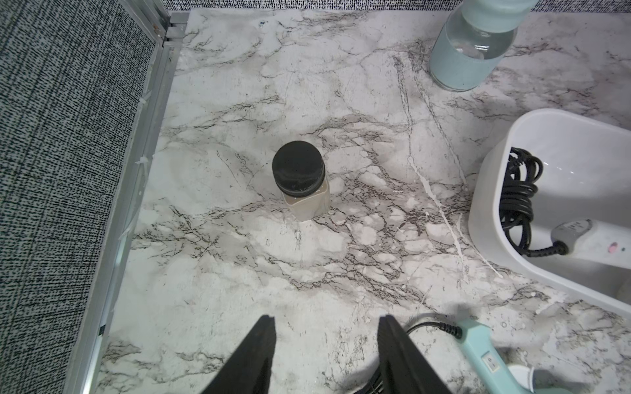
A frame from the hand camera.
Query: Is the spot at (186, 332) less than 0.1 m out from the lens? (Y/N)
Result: N
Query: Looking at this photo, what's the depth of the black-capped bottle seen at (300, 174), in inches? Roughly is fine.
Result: Estimated at 7 in.
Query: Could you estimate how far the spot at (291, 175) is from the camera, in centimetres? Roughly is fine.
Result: Roughly 17 cm.
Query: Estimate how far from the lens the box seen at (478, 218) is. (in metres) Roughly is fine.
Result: That's 0.23 m.
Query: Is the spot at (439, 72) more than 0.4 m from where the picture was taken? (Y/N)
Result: N
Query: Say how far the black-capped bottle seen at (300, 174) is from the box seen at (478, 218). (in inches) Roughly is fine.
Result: It comes to 7 in.
